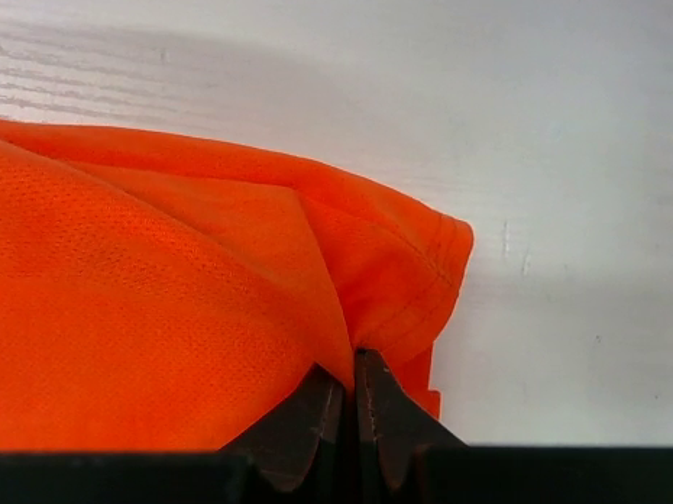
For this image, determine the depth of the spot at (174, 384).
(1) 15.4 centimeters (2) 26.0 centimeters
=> (1) 15.4 centimeters
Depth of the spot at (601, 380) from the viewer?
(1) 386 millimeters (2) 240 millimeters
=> (2) 240 millimeters
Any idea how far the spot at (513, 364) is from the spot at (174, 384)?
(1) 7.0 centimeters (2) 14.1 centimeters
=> (2) 14.1 centimeters
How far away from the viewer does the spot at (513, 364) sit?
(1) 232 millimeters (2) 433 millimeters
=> (1) 232 millimeters
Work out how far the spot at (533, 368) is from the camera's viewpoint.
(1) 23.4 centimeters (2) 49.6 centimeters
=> (1) 23.4 centimeters
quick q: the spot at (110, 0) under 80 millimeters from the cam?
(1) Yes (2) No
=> (2) No
